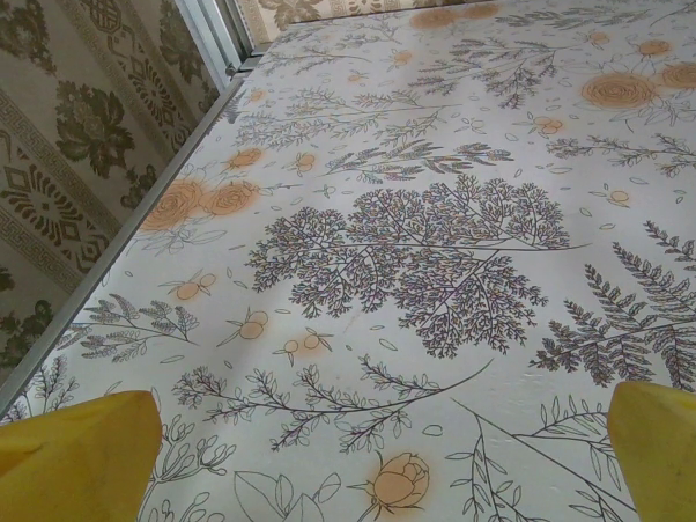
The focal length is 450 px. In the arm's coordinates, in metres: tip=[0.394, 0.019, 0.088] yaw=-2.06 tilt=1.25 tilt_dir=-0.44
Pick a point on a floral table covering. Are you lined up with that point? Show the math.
Floral table covering: at (456, 220)
Going straight down, the gripper lands at: (420, 508)
Error right in the image ~ 0.028 m
Error up in the image ~ 0.126 m
Image right, in the arm's axes = (cos(yaw), sin(yaw)) = (cos(-2.06), sin(-2.06)) = (-0.470, -0.883)
Image up, in the arm's axes = (-sin(yaw), cos(yaw)) = (0.883, -0.470)
Move = error right * image right + error up * image up = 0.028 * (-0.470, -0.883) + 0.126 * (0.883, -0.470) = (0.098, -0.084) m
Target = tip + move = (0.394, 0.019) + (0.098, -0.084) = (0.492, -0.065) m
Distance to move = sqrt(0.098**2 + (-0.084)**2) = 0.129 m
Lined up (within 0.02 m)? 0.129 >= 0.02, so no
